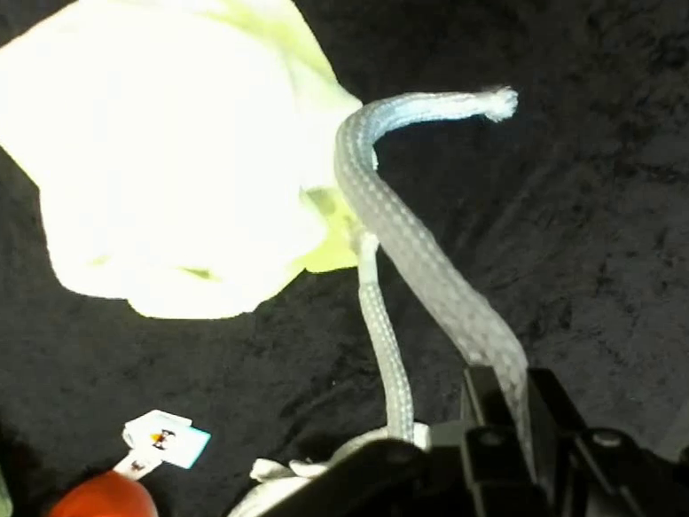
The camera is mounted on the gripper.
Tell me how far into the scene the tag at (x=160, y=435) sits, measured from the camera.
1. 712 mm 2. 1120 mm 3. 452 mm
Answer: 3.
What does the tag at (x=160, y=435) measure lengthwise?
1. 33 mm 2. 19 mm 3. 54 mm
Answer: 3.
